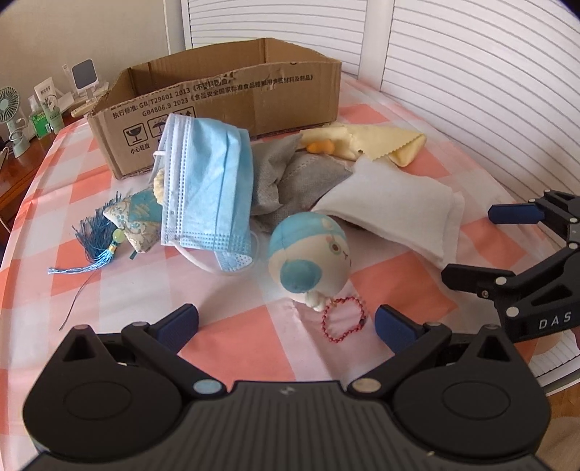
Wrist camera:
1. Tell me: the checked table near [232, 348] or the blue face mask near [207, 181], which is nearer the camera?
the checked table
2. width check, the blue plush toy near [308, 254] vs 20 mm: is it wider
yep
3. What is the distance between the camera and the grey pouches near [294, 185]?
19.1 cm
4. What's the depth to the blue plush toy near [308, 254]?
12.6 cm
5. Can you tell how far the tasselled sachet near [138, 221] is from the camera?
16.2 cm
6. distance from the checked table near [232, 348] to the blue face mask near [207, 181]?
10.2 cm
